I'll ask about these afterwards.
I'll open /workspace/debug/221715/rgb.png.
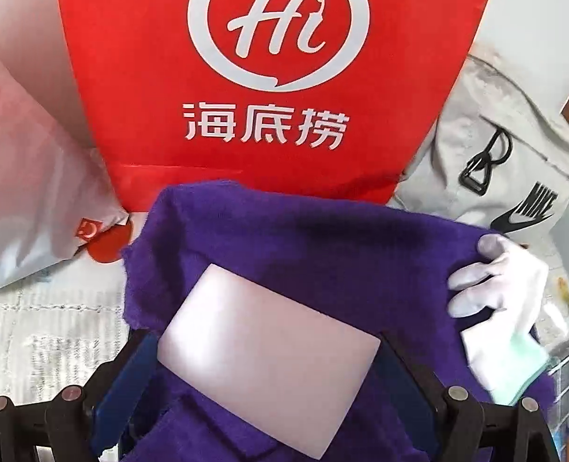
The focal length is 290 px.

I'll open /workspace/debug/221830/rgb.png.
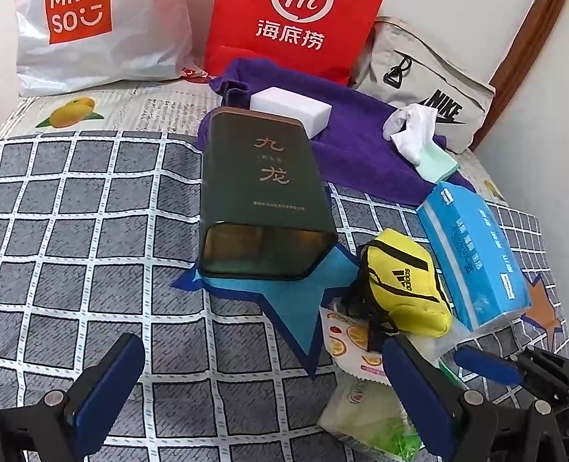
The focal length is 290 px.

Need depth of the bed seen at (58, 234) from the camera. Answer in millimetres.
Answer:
167 mm.
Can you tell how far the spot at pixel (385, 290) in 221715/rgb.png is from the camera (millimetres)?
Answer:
212 mm.
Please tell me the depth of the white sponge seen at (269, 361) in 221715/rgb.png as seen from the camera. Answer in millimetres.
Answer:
97 mm.
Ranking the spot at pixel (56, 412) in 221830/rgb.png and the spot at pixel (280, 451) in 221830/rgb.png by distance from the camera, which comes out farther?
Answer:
The spot at pixel (280, 451) in 221830/rgb.png.
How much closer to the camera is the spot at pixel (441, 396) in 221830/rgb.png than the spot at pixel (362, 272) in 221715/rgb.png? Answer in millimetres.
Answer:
149 mm.
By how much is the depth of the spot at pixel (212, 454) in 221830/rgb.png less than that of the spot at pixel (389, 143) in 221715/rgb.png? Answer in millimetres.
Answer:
63 mm.
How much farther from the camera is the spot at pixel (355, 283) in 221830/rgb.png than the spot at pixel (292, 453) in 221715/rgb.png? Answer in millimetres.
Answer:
93 mm.
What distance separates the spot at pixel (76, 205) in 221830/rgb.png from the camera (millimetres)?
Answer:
185 mm.
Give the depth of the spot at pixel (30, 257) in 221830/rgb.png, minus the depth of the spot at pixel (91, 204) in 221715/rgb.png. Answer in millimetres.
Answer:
-47 mm.
